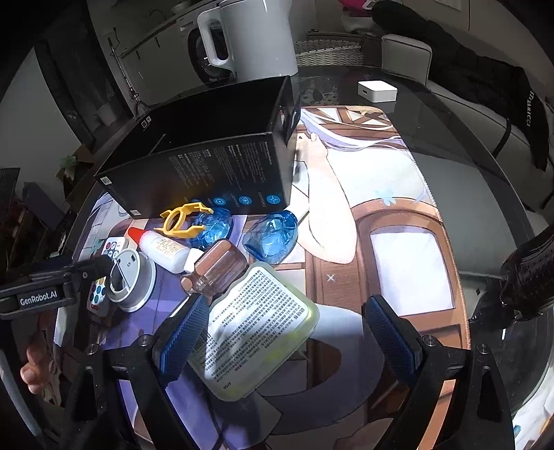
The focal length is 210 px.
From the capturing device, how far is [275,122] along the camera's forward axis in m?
0.11

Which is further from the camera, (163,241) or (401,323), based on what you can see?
(163,241)

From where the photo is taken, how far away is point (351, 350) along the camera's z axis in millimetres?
110

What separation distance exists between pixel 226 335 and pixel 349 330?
7.2 centimetres

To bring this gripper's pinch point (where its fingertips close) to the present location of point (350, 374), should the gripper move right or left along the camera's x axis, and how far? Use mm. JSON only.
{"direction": "right", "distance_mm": 37}

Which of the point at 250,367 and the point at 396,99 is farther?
the point at 396,99

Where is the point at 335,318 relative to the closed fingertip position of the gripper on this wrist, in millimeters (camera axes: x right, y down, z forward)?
(29, 12, -7)

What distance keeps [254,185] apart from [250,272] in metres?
0.06

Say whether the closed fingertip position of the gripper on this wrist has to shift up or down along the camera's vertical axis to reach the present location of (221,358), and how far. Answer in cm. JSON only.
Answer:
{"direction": "down", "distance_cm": 2.8}

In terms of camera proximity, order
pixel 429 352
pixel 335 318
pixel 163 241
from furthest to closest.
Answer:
pixel 163 241 > pixel 335 318 > pixel 429 352

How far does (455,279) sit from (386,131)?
7.31 inches

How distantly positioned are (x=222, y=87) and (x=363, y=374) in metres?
0.27

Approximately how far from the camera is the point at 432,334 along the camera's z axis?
0.10m

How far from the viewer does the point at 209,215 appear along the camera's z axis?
15.8cm

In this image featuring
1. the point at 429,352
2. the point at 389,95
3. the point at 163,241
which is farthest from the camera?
the point at 389,95

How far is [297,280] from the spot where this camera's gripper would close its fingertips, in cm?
1.4

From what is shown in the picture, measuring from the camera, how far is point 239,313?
0.11 m

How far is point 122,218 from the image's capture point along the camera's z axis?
0.651ft

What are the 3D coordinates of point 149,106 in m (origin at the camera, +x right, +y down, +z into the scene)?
(-1.545, -1.501, 1.647)

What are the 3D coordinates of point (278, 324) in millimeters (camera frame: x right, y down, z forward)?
(-4, 45, 107)

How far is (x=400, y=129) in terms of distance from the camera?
21.6 cm

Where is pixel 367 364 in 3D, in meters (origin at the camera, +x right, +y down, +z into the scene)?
(0.048, 0.074, 0.104)

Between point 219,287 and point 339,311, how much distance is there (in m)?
0.08

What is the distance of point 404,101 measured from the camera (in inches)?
10.45

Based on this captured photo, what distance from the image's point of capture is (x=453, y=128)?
0.22 m

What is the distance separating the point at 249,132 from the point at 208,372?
228 mm

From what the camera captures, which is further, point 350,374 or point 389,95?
point 389,95
